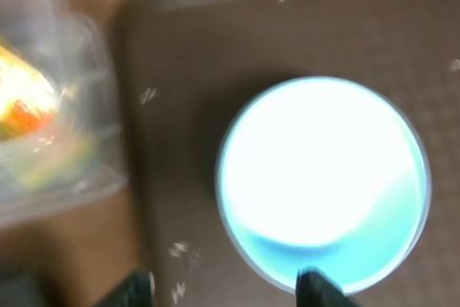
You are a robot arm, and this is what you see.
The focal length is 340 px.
I need to center on the light blue cup near (323, 174). Shift left or right?
right
where's the dark brown tray near (222, 36) from the tool tip, lateral vertical and depth
Give it in m.
right 0.001 / up 0.045 / forward 0.219
What's the camera's distance to the light blue cup near (323, 174) (m)?
0.245
